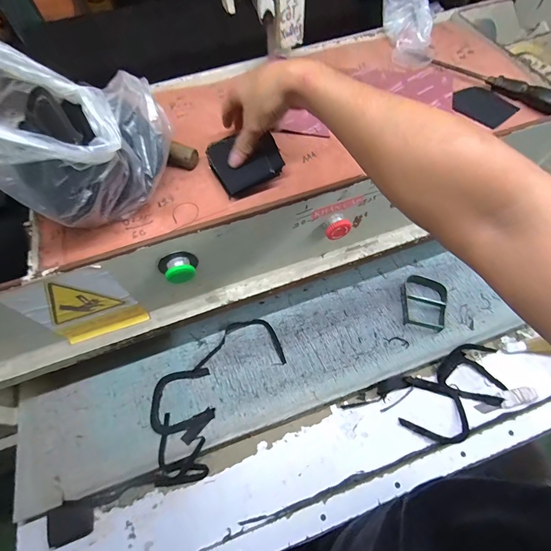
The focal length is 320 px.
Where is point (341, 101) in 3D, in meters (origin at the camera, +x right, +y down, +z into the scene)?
(0.063, -0.168, 0.309)

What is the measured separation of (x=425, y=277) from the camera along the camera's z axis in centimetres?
64.1

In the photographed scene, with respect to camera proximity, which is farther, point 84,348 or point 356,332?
point 356,332

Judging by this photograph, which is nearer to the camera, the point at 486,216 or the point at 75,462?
the point at 486,216

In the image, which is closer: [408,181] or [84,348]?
[408,181]

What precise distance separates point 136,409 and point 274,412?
246 mm

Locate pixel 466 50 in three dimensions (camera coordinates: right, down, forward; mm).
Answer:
(350, -414, 588)

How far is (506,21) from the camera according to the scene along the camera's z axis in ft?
2.284

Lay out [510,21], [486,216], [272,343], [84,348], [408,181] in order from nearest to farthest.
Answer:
[486,216] < [408,181] < [84,348] < [272,343] < [510,21]

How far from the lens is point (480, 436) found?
536 millimetres

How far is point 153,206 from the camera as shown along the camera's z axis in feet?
1.465

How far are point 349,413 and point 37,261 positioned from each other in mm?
539

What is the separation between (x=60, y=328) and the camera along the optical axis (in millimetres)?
487

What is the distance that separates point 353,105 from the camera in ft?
0.994

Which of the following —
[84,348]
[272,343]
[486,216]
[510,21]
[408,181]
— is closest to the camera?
[486,216]

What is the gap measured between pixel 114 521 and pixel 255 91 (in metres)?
0.682

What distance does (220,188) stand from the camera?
455 millimetres

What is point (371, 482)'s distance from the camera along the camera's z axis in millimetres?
510

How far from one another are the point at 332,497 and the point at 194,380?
299mm

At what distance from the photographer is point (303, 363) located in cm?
59.6

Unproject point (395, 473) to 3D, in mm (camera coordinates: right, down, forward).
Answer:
(193, 318, 516)

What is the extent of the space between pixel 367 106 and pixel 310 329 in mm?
422

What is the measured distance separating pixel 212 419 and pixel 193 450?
0.056 metres
